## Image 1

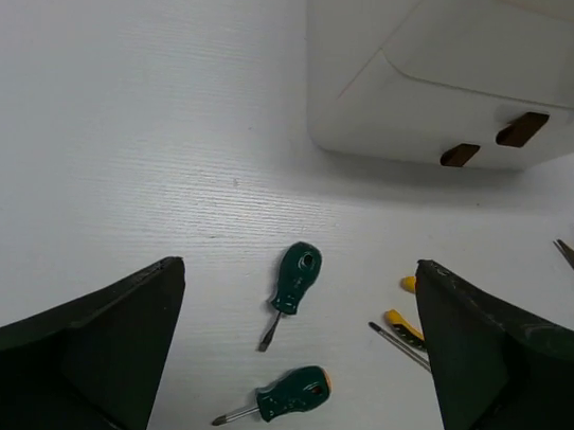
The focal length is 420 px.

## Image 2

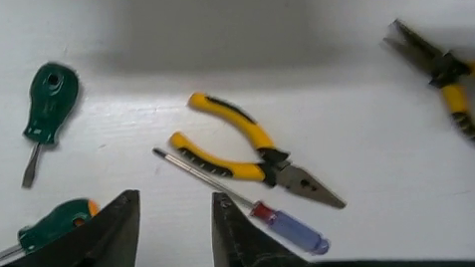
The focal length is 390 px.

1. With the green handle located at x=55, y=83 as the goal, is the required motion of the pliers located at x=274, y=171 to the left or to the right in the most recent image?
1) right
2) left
2)
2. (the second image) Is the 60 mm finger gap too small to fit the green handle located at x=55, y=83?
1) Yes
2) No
2)
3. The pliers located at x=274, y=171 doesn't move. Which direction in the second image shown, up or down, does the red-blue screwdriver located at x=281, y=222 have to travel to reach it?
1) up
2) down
1)
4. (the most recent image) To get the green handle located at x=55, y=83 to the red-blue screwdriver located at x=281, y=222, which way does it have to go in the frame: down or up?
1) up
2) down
2)
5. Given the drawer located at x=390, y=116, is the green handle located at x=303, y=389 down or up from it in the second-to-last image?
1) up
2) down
2)
